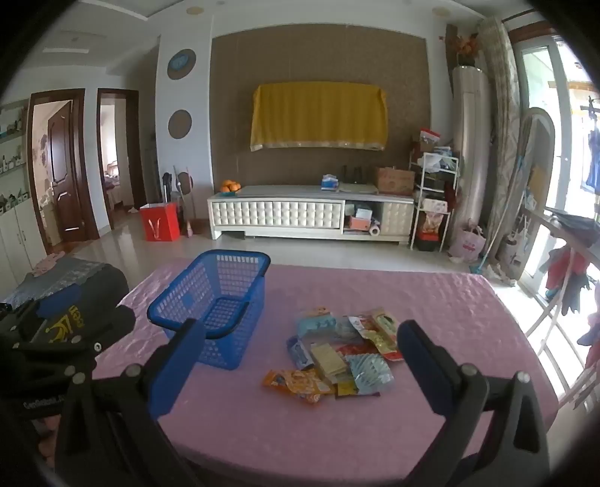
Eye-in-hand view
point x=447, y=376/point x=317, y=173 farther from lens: Point x=317, y=173.
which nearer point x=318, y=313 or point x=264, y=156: Point x=318, y=313.
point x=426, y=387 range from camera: 7cm.
